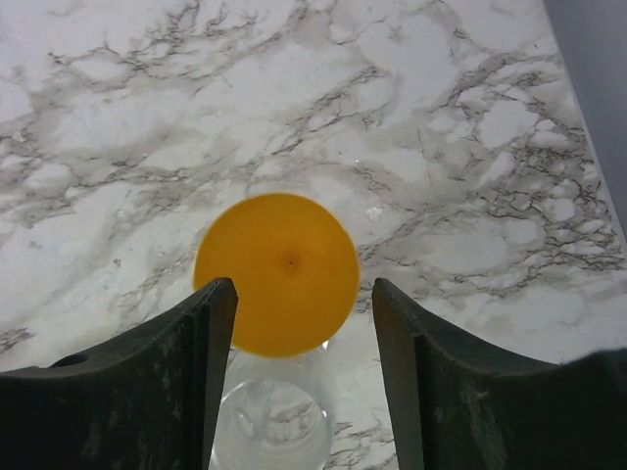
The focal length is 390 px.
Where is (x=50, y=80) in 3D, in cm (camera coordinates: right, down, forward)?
(-25.1, -14.8, 35.8)

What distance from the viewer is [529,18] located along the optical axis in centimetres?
36.0

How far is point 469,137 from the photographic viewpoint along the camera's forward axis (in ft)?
1.18

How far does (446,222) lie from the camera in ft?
1.18

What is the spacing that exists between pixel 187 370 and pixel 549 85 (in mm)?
407

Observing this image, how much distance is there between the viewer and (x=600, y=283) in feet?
1.18

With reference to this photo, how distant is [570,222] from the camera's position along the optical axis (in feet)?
1.18

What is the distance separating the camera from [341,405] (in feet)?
1.17

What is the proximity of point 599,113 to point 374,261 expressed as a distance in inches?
10.19

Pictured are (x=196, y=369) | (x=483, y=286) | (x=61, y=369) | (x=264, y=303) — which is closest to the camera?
(x=61, y=369)

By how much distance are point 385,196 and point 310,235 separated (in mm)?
181

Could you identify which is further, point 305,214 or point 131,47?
point 131,47

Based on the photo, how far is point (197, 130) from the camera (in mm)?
358

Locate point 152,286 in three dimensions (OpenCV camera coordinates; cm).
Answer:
(-15.3, 4.5, 35.6)

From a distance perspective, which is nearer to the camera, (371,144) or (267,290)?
(267,290)

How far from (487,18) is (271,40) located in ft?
0.67

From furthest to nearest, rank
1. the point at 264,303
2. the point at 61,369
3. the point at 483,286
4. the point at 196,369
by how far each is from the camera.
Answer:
the point at 483,286 > the point at 264,303 > the point at 196,369 > the point at 61,369

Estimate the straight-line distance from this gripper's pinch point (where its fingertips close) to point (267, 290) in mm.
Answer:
49

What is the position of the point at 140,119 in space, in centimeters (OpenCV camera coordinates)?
(-16.5, -11.1, 35.8)

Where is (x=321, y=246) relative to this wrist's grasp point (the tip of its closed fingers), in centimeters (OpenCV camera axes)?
(0.8, -1.5, 4.5)

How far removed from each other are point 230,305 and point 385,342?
5.8 centimetres

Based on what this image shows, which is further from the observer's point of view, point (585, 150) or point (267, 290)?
point (585, 150)

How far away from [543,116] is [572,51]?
74 mm

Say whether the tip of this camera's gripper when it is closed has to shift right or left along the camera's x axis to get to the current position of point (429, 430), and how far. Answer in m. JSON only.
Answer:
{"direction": "right", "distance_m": 0.027}

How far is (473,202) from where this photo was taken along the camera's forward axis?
35.8cm

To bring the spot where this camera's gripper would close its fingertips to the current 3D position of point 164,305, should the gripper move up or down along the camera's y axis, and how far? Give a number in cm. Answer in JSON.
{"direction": "down", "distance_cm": 4.4}

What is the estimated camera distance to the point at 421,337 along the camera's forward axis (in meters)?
0.09
